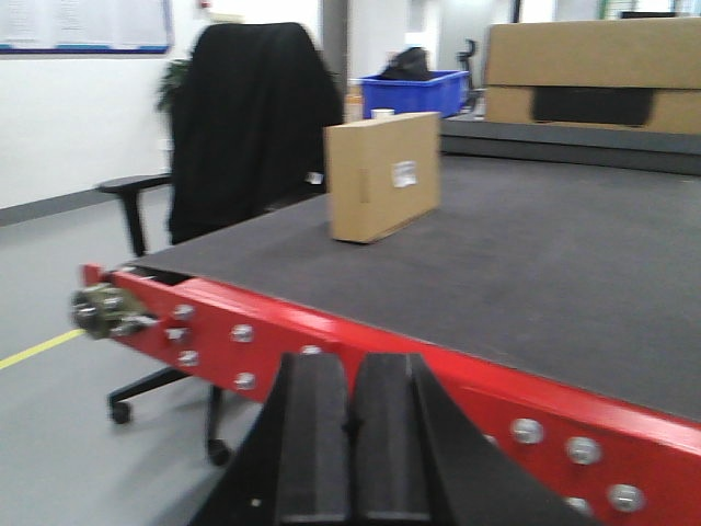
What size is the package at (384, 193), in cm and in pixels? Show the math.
Actual size ≈ 15.6 cm
Edges: (382, 118), (386, 236)
Size in pixels = sqrt((386 - 382)^2 + (236 - 118)^2) = 118 px
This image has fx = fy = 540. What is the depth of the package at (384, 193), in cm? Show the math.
Distance = focal length * actual size / size in pixels = 540 * 15.6 / 118 = 71.4 cm
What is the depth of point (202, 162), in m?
1.330
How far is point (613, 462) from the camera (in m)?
0.358
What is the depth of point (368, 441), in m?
0.092
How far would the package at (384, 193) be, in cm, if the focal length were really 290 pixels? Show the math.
Distance = focal length * actual size / size in pixels = 290 * 15.6 / 118 = 38.3 cm
